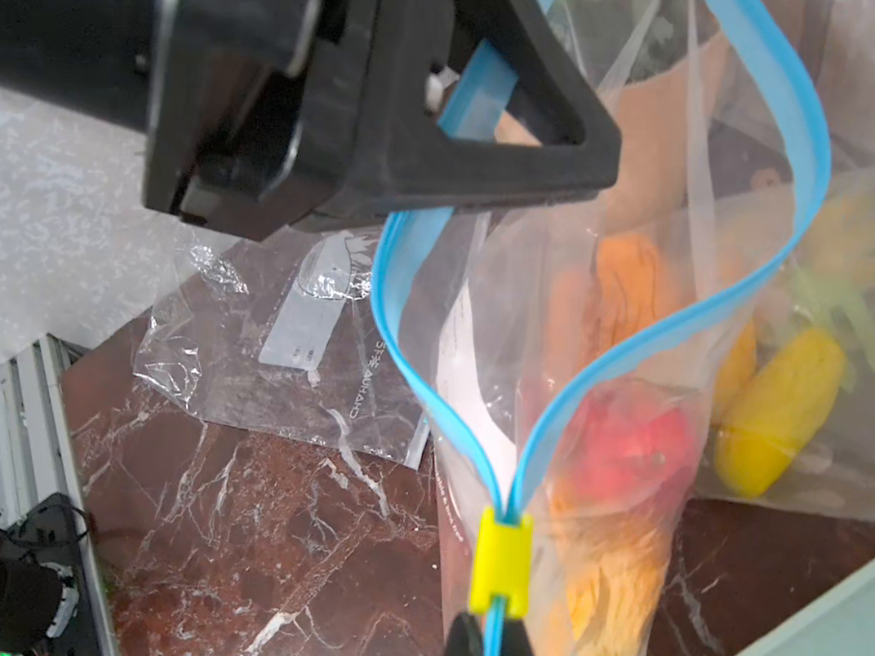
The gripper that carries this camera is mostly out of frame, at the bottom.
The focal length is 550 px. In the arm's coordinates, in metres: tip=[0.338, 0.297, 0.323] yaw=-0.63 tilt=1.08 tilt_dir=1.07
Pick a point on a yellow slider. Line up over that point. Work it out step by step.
Yellow slider: at (504, 561)
Going straight down, the gripper lands at: (486, 634)
Gap right in the image ≈ 0.007 m
Gap up in the image ≈ 0.008 m
Image right, in the arm's axes = (cos(yaw), sin(yaw)) = (cos(-0.63), sin(-0.63)) = (0.808, -0.589)
Image up, in the arm's axes = (-sin(yaw), cos(yaw)) = (0.589, 0.808)
Move = gap right × image right + gap up × image up = 0.007 × (0.808, -0.589) + 0.008 × (0.589, 0.808) = (0.010, 0.002) m
Target = tip + move = (0.338, 0.297) + (0.010, 0.002) = (0.348, 0.299) m
Length of the move = √(0.010² + 0.002²) = 0.010 m
Lined up before moving (within 0.02 m)? 0.010 < 0.02, so yes
